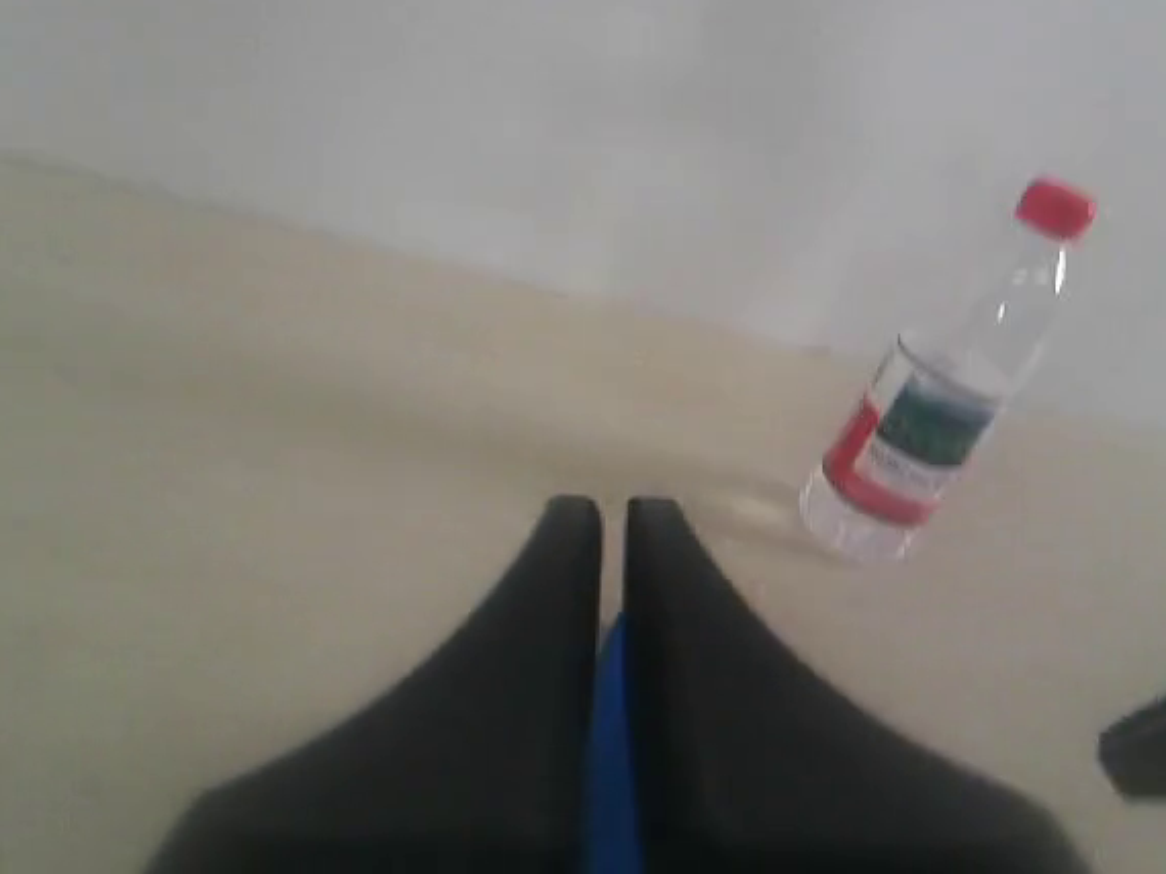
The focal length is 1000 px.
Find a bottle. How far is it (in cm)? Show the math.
Position in the image: (946, 381)
Endpoints: (831, 547), (1078, 190)
Apparent size = √((1078 - 831)² + (547 - 190)²) = 434 px
Actual size ≈ 22.1 cm
Distance = focal length · actual size / apparent size = 1000 · 22.1 / 434 = 50.9 cm
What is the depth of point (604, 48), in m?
0.59
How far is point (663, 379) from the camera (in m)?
0.64
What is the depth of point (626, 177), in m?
0.64
